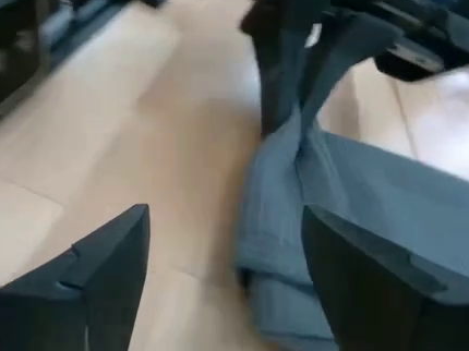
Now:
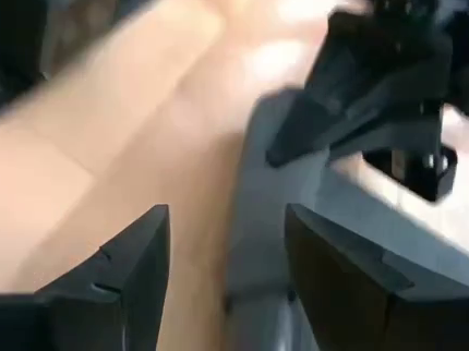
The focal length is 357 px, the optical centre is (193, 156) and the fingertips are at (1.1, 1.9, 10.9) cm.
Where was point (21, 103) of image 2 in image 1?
out of view
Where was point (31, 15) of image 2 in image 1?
out of view
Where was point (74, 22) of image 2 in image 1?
[0, 47]
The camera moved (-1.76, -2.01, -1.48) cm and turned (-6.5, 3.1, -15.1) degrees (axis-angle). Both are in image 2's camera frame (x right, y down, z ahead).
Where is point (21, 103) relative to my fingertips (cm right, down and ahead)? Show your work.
Match in image 1: out of view, so can't triangulate
Estimated depth ≈ 14.9 cm
Right of the camera = (x − centre x) × depth ÷ focal length = (21 − 193) × 14.9 ÷ 357 = -7.2 cm
Down from the camera = (y − centre y) × depth ÷ focal length = (103 − 156) × 14.9 ÷ 357 = -2.2 cm
From the fingertips = (right, down, depth) − fingertips = (-7.2, -2.2, 14.9) − (1.1, 1.9, 10.9) = (-8.3, -4.1, 4.0) cm
Between the fingers? no
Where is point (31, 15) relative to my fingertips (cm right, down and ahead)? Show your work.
Match in image 1: out of view, so can't triangulate
Estimated depth ≈ 12.3 cm
Right of the camera = (x − centre x) × depth ÷ focal length = (31 − 193) × 12.3 ÷ 357 = -5.6 cm
Down from the camera = (y − centre y) × depth ÷ focal length = (15 − 156) × 12.3 ÷ 357 = -4.9 cm
From the fingertips = (right, down, depth) − fingertips = (-5.6, -4.9, 12.3) − (1.1, 1.9, 10.9) = (-6.7, -6.8, 1.4) cm
Between the fingers? no
